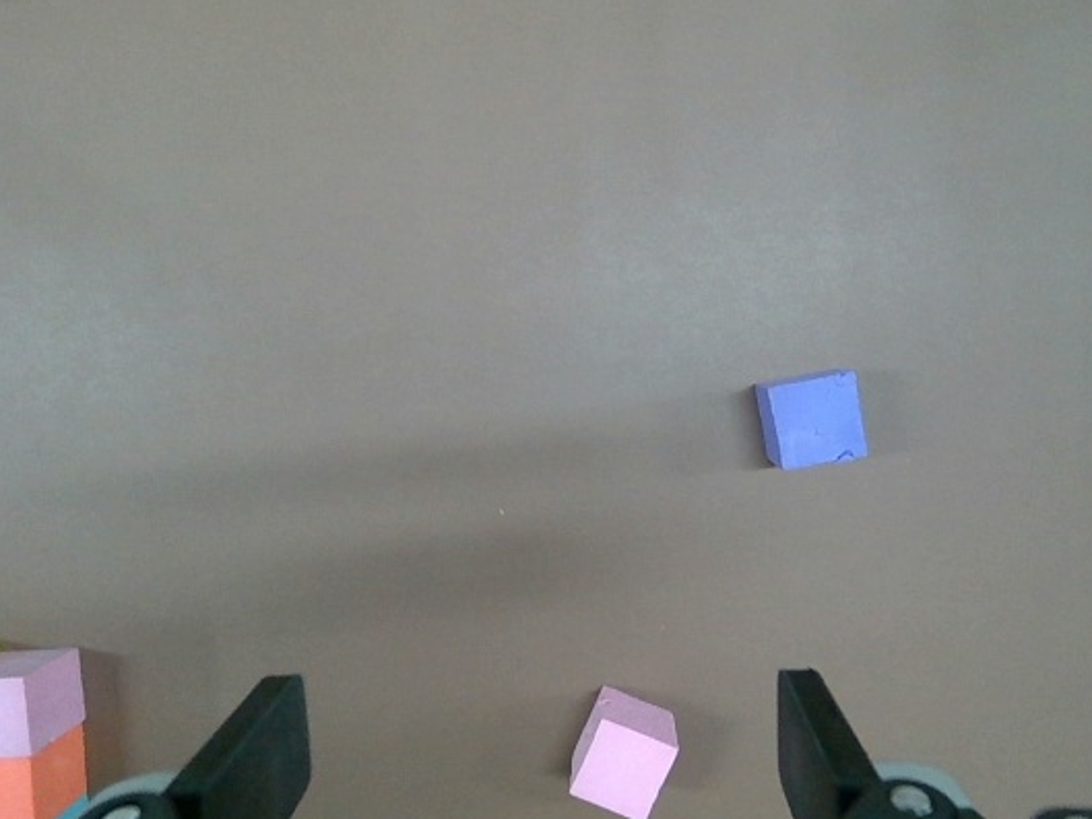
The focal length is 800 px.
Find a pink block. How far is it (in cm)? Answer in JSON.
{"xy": [626, 749], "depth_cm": 56.3}
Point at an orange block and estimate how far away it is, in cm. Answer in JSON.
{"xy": [7, 799], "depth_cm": 58.0}
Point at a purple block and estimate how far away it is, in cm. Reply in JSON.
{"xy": [11, 702], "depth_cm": 57.6}
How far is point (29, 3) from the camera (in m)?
0.61
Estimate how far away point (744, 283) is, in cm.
60.4
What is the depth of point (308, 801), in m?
0.63
